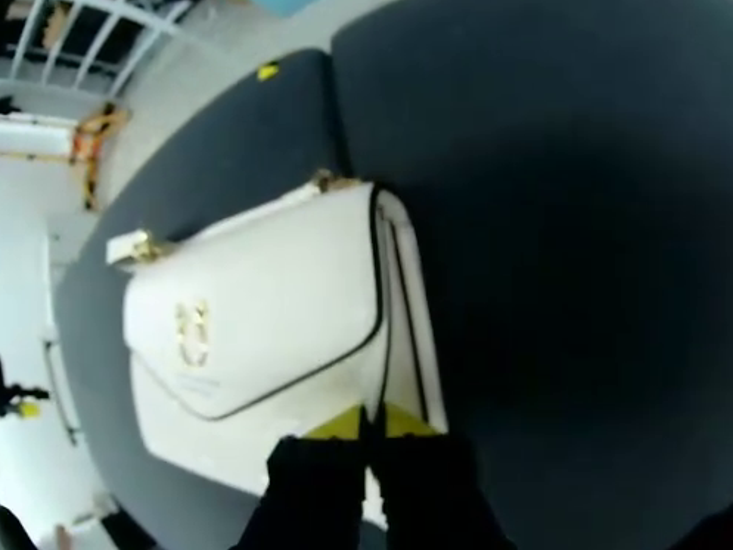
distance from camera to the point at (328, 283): 12.2 cm
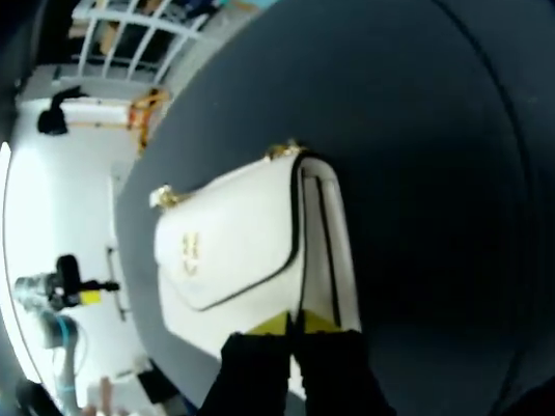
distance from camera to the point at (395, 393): 10.1 cm
